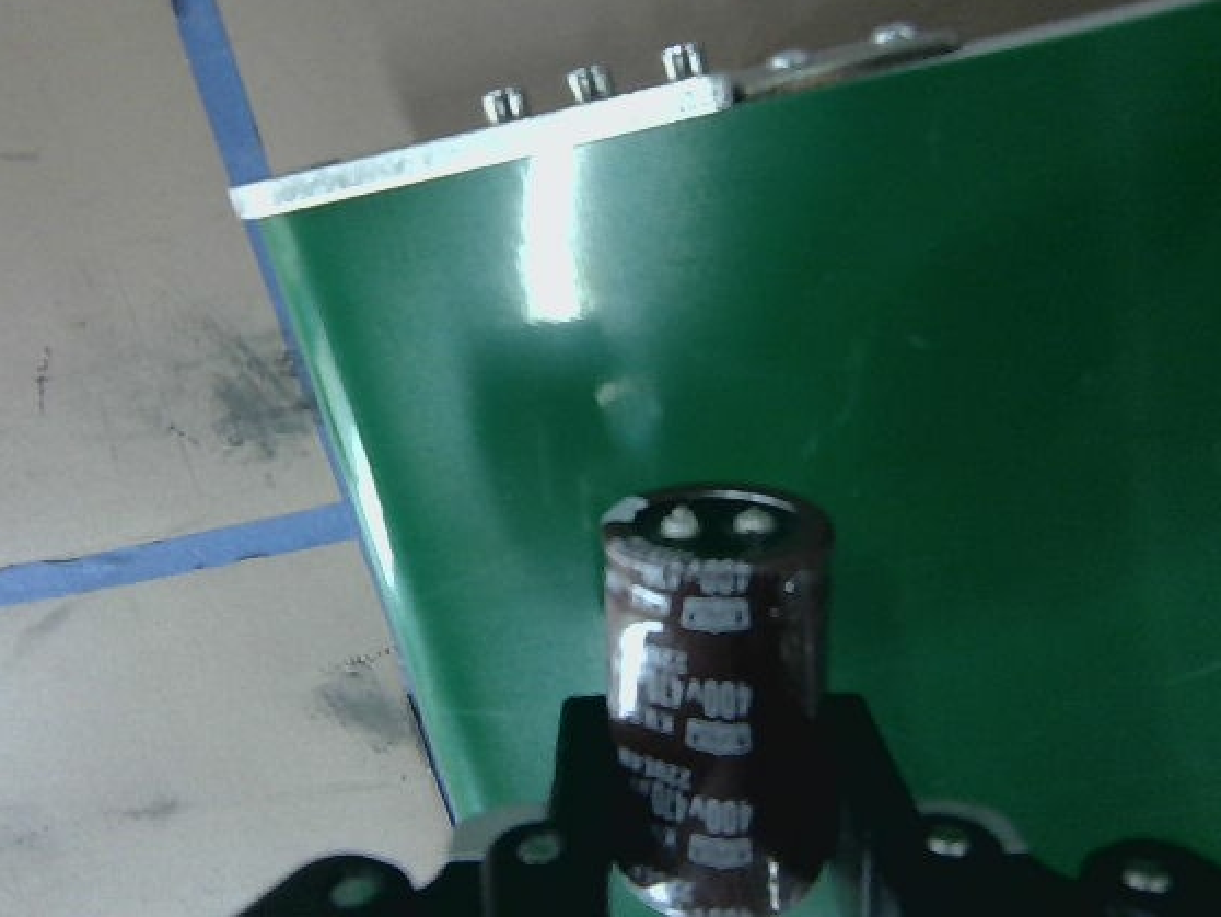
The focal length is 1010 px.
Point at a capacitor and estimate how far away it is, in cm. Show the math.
Pixel: (716, 567)
Edges: (608, 701), (818, 699)
Apparent span = sqrt((818 - 608)**2 + (701 - 699)**2) = 210 px
Actual span ~ 2.7 cm
Distance from the camera = focal length * actual span / apparent span = 1010 * 2.7 / 210 = 13.0 cm
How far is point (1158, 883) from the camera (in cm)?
10.2
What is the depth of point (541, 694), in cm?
18.7
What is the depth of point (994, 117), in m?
0.151
